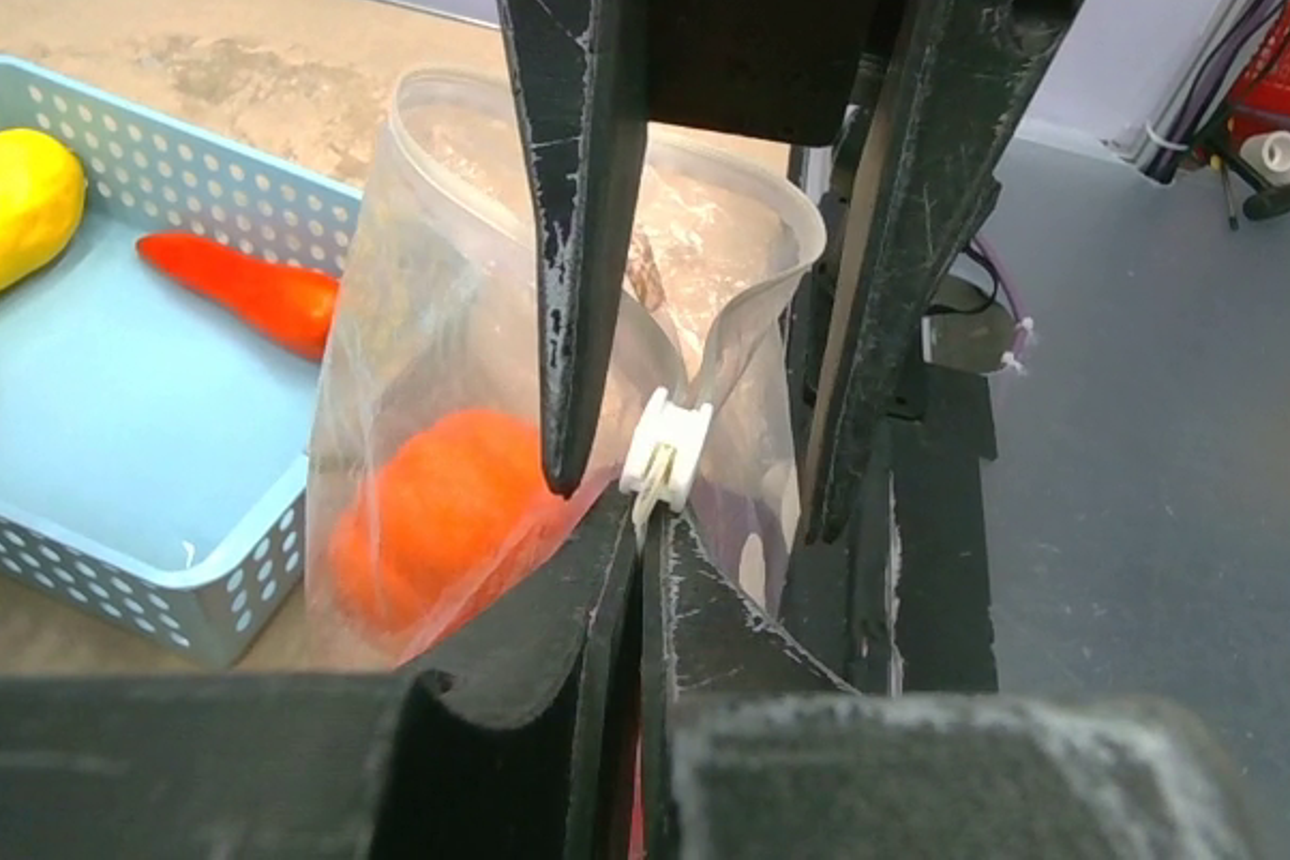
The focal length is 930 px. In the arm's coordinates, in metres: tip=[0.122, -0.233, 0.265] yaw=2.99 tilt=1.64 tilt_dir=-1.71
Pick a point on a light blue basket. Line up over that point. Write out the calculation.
Light blue basket: pixel (99, 475)
Spot straight below the gripper: below the picture
Offset right in the picture ~ -0.217 m
Offset up in the picture ~ 0.164 m
Picture right, in the arm's axes = (cos(yaw), sin(yaw)) = (cos(2.99), sin(2.99)) = (-0.989, 0.151)
Picture up, in the arm's axes = (-sin(yaw), cos(yaw)) = (-0.151, -0.989)
Move = offset right * picture right + offset up * picture up = -0.217 * (-0.989, 0.151) + 0.164 * (-0.151, -0.989) = (0.190, -0.195) m
New position = tip + move = (0.122, -0.233) + (0.190, -0.195) = (0.312, -0.428) m
Distance to move = sqrt(0.190**2 + (-0.195)**2) = 0.272 m
Lined up already (within 0.02 m)? 0.272 >= 0.02, so no
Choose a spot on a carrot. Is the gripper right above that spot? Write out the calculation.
Carrot: pixel (283, 297)
Spot straight below the gripper: below the picture
Offset right in the picture ~ -0.162 m
Offset up in the picture ~ 0.259 m
Picture right, in the arm's axes = (cos(yaw), sin(yaw)) = (cos(2.99), sin(2.99)) = (-0.989, 0.151)
Picture up, in the arm's axes = (-sin(yaw), cos(yaw)) = (-0.151, -0.989)
Move = offset right * picture right + offset up * picture up = -0.162 * (-0.989, 0.151) + 0.259 * (-0.151, -0.989) = (0.121, -0.281) m
New position = tip + move = (0.122, -0.233) + (0.121, -0.281) = (0.243, -0.514) m
Distance to move = sqrt(0.121**2 + (-0.281)**2) = 0.306 m
Lined up (within 0.02 m)? 0.306 >= 0.02, so no
